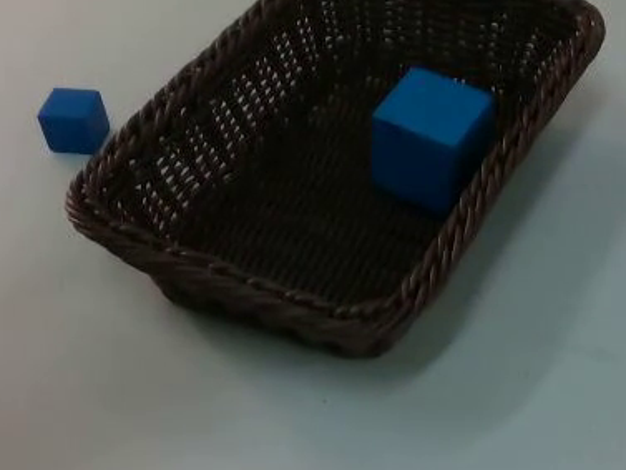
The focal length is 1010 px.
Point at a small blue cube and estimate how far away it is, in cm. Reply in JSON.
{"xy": [72, 118], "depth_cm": 59.8}
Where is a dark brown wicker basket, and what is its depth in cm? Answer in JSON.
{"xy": [268, 303], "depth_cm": 45.0}
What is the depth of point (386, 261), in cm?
53.6
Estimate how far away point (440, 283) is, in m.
0.460
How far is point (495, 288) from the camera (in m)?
0.535
